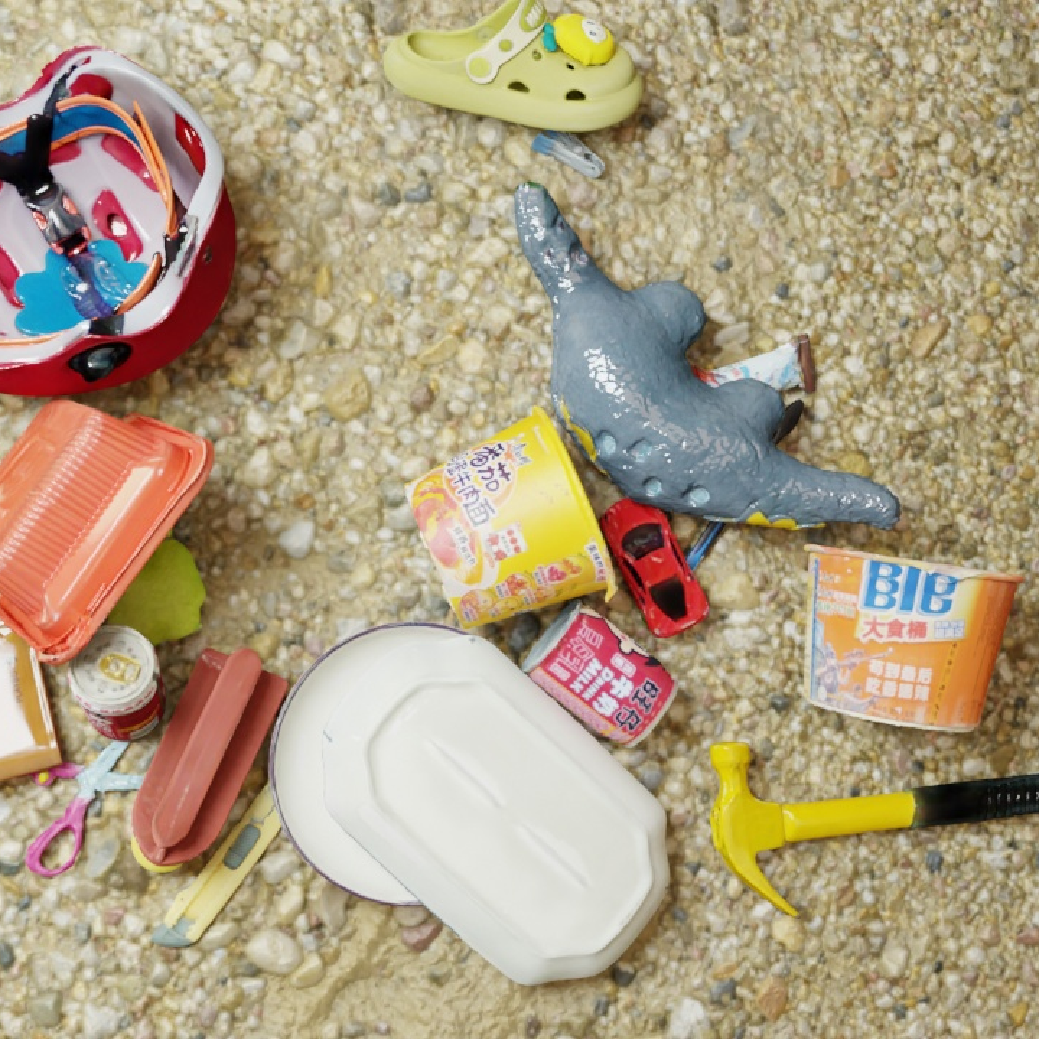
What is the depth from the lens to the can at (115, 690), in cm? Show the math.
Edge pixels: (115, 625), (115, 740)
Real size parallel to the image plane ~ 7.3 cm
Apparent size = 740 - 625 = 115 px
Focal length ~ 1320 px
Depth = focal length * real size / apparent size = 1320 * 7.3 / 115 = 83.8 cm
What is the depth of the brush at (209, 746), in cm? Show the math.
Edge pixels: (253, 650), (153, 865)
Real size parallel to the image plane ~ 15.5 cm
Apparent size = sqrt((253 - 153)**2 + (865 - 650)**2) = 237 px
Depth = focal length * real size / apparent size = 1320 * 15.5 / 237 = 86.3 cm
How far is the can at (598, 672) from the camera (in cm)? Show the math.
Edge pixels: (545, 631), (658, 722)
Real size parallel to the image plane ~ 10.2 cm
Apparent size = sqrt((658 - 545)**2 + (722 - 631)**2) = 145 px
Depth = focal length * real size / apparent size = 1320 * 10.2 / 145 = 92.9 cm
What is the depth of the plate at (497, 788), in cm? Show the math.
Edge pixels: (355, 684), (636, 938)
Real size parallel to the image plane ~ 25.4 cm
Apparent size = sqrt((636 - 355)**2 + (938 - 684)**2) = 379 px
Depth = focal length * real size / apparent size = 1320 * 25.4 / 379 = 88.5 cm
